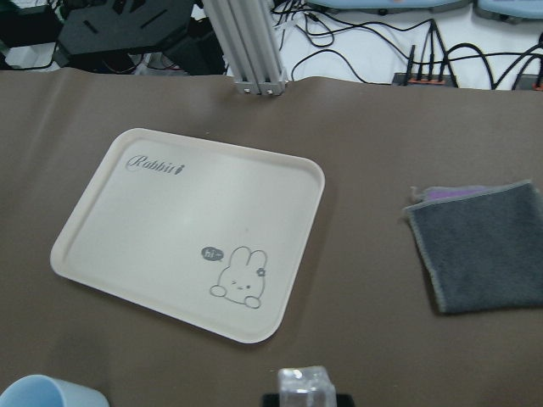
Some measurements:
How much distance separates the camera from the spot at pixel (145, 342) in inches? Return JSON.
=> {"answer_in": 16.7}
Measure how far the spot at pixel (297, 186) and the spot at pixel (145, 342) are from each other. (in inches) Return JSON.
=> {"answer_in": 9.6}
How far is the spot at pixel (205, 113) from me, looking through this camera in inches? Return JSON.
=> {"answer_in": 21.7}
